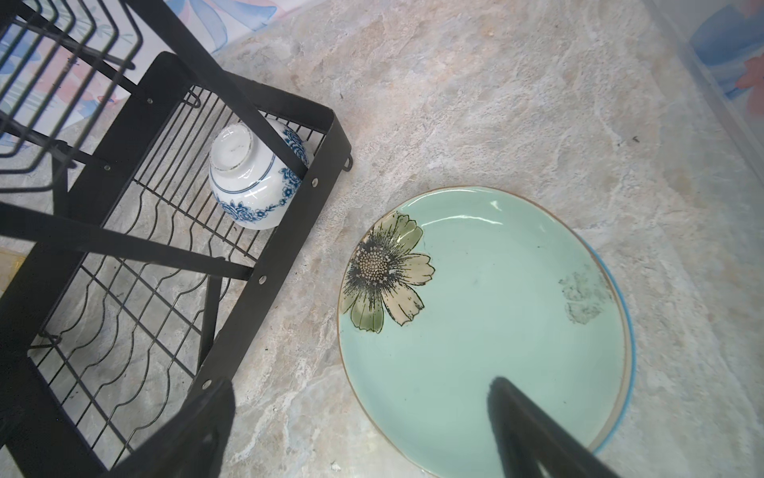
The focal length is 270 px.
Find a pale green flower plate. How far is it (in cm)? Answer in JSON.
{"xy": [478, 294], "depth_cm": 21.8}
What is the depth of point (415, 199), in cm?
23.1
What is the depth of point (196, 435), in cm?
7.3
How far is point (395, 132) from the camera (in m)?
0.299
